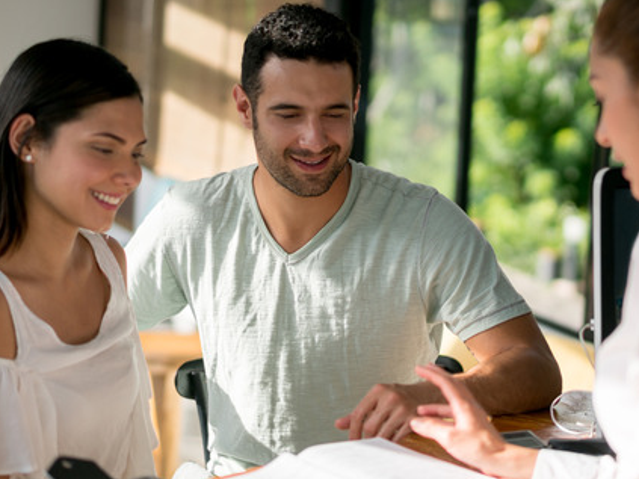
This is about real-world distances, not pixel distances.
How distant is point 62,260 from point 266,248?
0.44 meters

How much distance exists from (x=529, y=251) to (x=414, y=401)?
7.48 meters

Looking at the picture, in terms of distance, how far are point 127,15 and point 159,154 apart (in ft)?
3.86

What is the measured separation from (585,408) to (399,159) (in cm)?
598

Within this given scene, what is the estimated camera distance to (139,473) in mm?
1824

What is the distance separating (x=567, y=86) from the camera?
9.02 metres

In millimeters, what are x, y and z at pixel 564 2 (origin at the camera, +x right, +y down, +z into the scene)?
(1681, -1634, 8221)

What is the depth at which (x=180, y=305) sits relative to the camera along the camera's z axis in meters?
2.23

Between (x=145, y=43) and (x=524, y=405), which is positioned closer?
(x=524, y=405)

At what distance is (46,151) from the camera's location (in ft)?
5.48

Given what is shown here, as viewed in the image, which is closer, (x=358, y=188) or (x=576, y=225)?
(x=358, y=188)

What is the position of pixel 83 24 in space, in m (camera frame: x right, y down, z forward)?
(-1.57, -1.43, 8.27)

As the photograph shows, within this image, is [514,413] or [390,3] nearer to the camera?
[514,413]

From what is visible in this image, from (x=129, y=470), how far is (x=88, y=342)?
22 centimetres

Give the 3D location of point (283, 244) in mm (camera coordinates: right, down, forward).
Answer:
(-62, 8, 2094)

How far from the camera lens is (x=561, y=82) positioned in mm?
9037

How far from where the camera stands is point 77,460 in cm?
132

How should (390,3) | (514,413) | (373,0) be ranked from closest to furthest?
1. (514,413)
2. (373,0)
3. (390,3)

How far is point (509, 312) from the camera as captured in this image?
203 cm

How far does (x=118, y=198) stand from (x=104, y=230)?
52 mm

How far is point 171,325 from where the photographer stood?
15.6ft

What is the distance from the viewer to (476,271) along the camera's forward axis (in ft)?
6.72

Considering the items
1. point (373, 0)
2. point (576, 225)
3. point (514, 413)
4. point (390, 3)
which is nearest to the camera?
point (514, 413)
